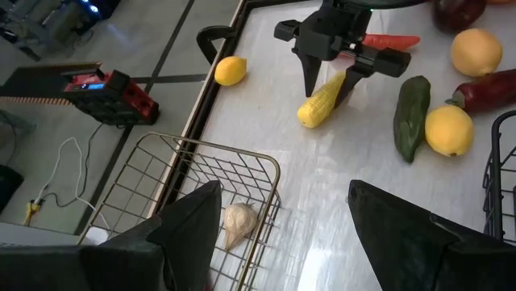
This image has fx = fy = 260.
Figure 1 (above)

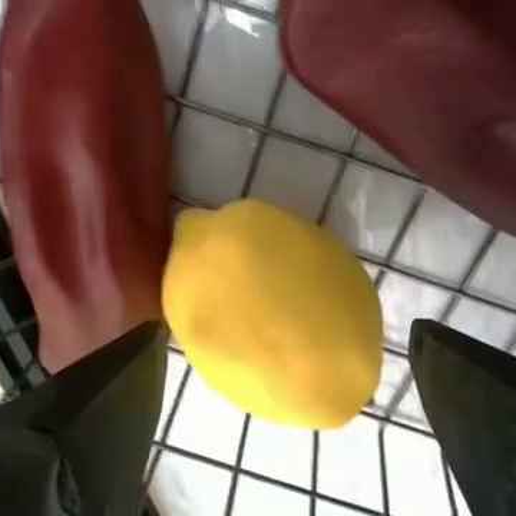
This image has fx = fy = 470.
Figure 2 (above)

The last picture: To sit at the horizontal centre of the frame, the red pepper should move right.
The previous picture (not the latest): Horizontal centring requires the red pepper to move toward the left.
